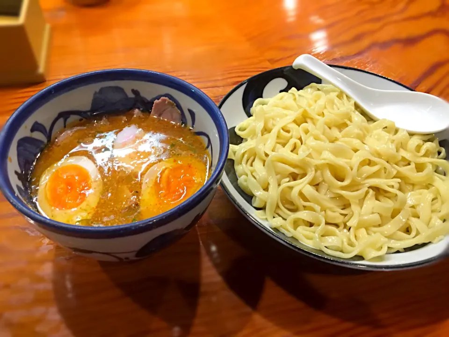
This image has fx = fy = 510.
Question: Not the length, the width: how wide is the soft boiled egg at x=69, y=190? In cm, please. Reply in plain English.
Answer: Something like 4.5 centimetres.

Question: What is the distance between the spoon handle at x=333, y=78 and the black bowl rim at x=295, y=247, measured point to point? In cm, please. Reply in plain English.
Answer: I'd say 21.5 centimetres.

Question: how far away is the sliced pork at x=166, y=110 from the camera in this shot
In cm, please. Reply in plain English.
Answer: Somewhere near 39.8 centimetres.

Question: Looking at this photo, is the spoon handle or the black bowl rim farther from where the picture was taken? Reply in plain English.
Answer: The more distant is the spoon handle.

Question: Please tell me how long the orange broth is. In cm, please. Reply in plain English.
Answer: I'd guess 13.6 centimetres.

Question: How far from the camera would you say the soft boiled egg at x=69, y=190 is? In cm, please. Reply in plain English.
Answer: Depth: 36.9 centimetres.

